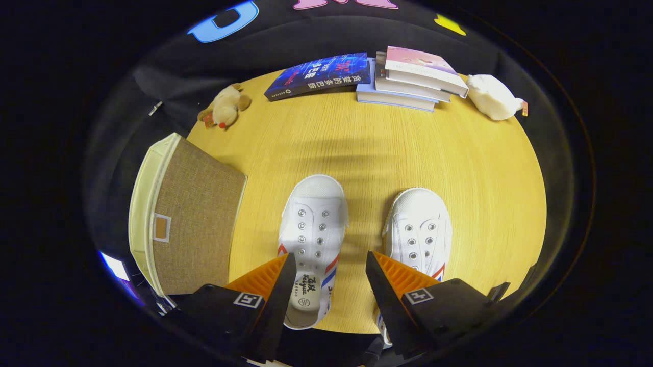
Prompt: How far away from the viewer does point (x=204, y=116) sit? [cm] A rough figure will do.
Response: ~33 cm.

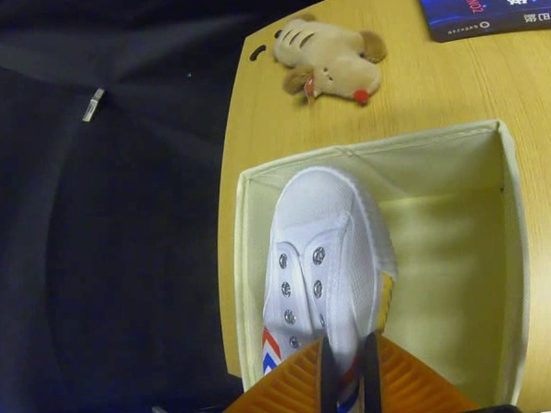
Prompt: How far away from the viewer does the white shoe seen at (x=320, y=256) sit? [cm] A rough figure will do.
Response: ~15 cm.

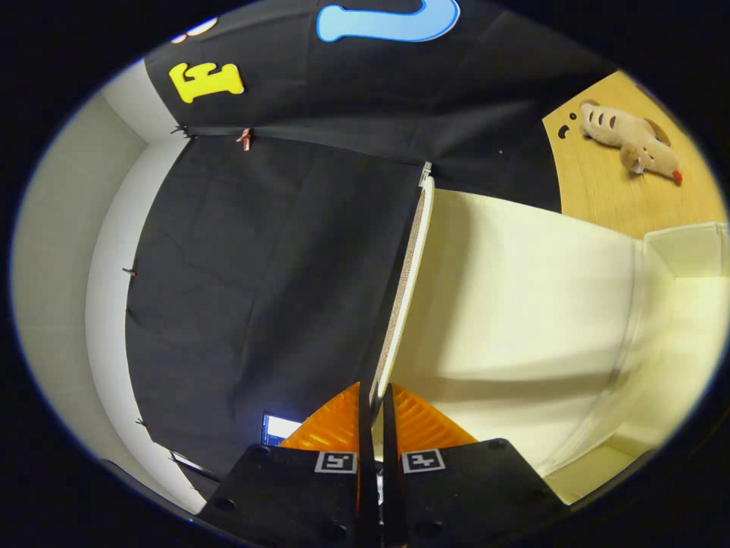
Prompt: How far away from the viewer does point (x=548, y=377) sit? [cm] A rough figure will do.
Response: ~14 cm.

